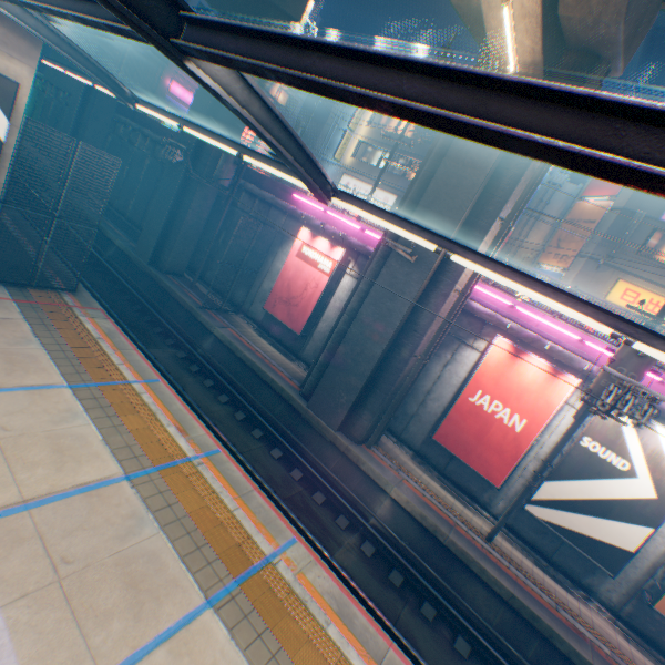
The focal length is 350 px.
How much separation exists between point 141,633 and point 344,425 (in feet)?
28.3

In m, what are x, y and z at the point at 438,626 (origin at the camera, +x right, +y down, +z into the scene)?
(2.66, 7.39, 9.00)

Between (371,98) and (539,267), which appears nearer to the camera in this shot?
(371,98)

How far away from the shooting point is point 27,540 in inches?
207

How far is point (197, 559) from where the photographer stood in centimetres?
626

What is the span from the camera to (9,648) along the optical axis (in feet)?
13.8

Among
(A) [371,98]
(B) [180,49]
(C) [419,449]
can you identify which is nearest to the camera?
(A) [371,98]

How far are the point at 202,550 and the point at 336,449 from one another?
6683 mm

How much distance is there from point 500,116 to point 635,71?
146ft

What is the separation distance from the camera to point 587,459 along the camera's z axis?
10596mm

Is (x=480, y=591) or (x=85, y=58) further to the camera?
(x=480, y=591)

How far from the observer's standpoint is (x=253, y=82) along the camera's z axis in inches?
156

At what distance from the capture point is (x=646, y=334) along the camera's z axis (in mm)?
3896

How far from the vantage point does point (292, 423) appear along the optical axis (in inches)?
530

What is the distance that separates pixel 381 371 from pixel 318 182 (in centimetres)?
791

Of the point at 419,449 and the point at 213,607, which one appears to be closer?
the point at 213,607

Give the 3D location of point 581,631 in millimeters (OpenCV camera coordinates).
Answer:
(6657, 7977, 9550)

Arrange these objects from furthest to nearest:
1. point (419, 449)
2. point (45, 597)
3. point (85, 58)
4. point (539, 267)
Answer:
point (539, 267) → point (419, 449) → point (85, 58) → point (45, 597)

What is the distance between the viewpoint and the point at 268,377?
47.1 feet

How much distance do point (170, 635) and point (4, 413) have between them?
5.20 metres

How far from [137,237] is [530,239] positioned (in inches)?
1114

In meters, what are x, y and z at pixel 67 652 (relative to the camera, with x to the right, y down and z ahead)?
(-3.26, 3.92, 4.43)

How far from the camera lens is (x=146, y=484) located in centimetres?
708
